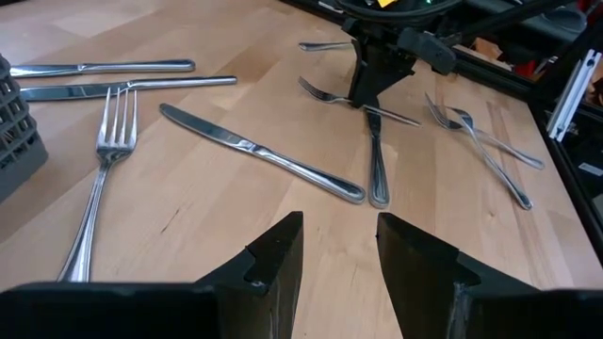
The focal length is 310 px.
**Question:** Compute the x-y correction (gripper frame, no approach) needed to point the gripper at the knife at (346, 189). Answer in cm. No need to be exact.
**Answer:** right: 3, then down: 6

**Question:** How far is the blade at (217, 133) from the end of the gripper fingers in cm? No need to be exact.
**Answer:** 21

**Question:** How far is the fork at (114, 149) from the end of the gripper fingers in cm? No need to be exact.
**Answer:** 22

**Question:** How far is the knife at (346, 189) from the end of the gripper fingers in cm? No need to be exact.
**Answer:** 18

